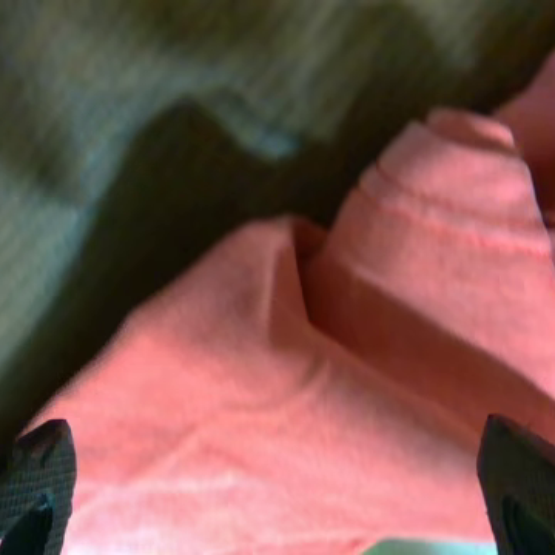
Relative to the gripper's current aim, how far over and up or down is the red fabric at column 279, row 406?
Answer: right by 0.2 cm and up by 0.3 cm
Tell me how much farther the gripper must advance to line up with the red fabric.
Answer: 1.1 cm
